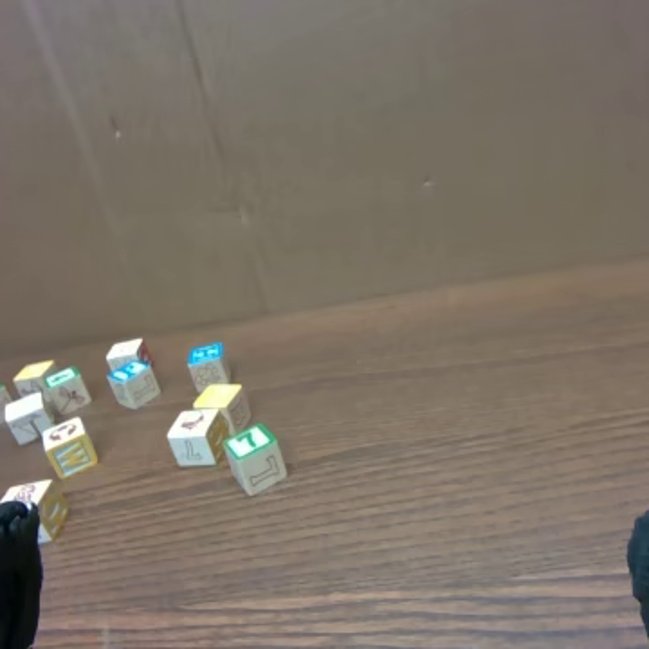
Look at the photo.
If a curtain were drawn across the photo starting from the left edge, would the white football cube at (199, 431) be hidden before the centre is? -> yes
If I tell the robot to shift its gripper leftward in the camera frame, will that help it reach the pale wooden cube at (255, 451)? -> yes
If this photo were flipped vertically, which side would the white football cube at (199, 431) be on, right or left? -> left
